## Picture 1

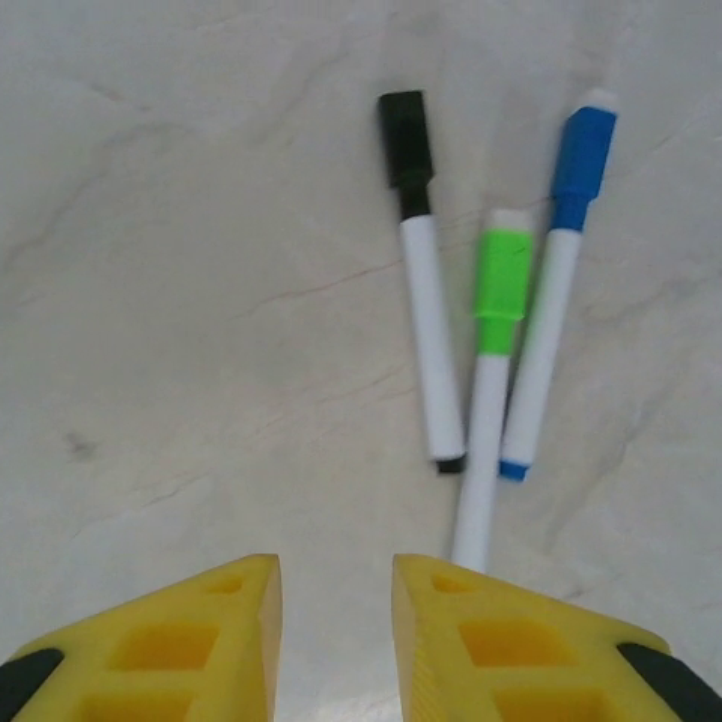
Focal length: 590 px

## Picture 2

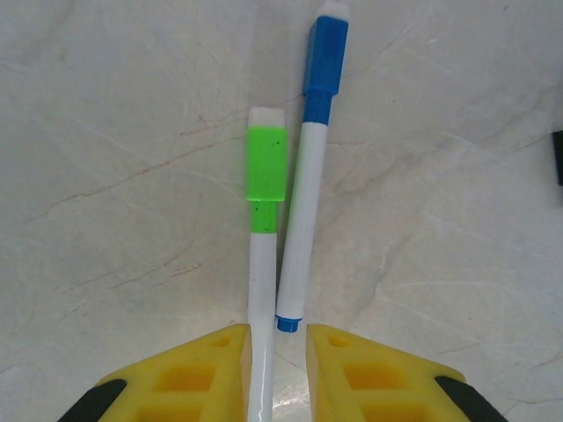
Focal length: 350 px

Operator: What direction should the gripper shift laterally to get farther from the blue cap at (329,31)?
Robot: left
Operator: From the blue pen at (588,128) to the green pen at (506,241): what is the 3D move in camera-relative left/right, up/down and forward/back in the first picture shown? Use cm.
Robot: left by 2.4, down by 3.2 and back by 0.0
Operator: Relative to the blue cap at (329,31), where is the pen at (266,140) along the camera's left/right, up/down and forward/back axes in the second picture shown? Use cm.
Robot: left by 2.1, down by 3.6 and back by 0.1
